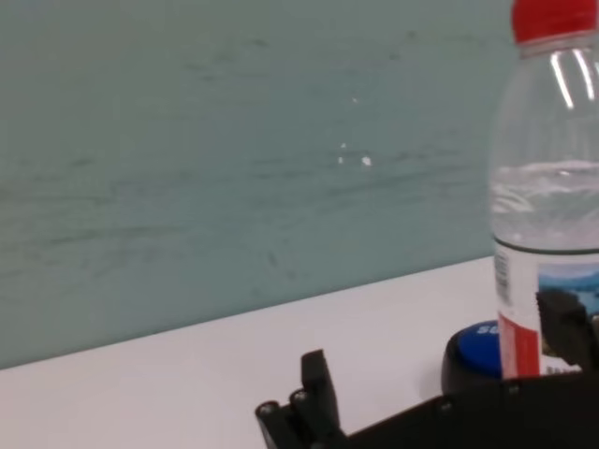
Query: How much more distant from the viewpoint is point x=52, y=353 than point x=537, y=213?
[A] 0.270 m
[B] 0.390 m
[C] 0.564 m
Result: [A] 0.270 m
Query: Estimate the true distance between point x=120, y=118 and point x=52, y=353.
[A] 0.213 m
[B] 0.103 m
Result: [A] 0.213 m
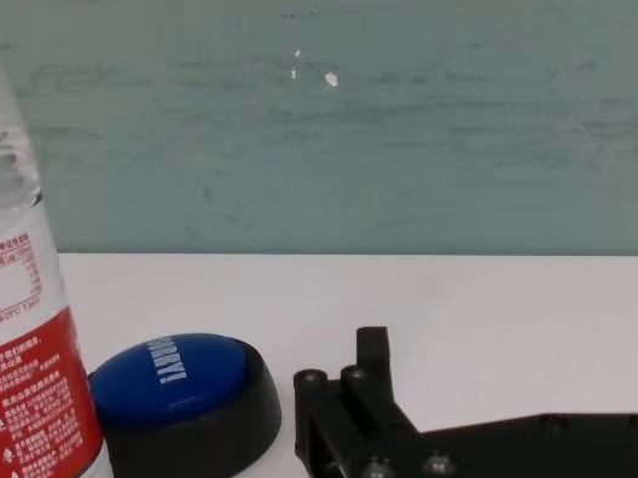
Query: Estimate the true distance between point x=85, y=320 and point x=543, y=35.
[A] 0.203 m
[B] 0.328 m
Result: [B] 0.328 m
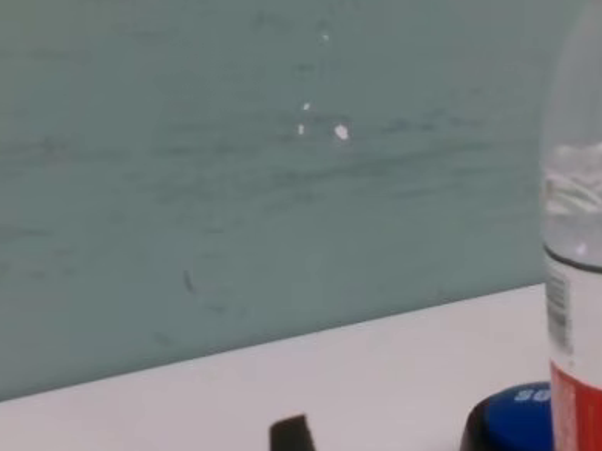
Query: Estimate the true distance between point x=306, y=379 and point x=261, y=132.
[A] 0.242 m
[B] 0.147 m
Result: [B] 0.147 m
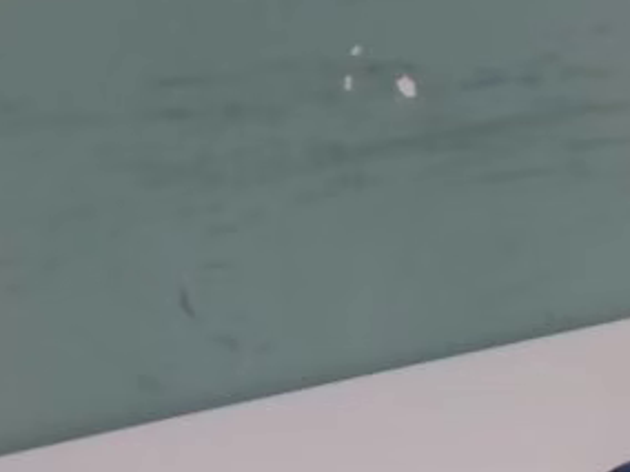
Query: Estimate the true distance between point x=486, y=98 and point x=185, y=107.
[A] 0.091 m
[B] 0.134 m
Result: [B] 0.134 m
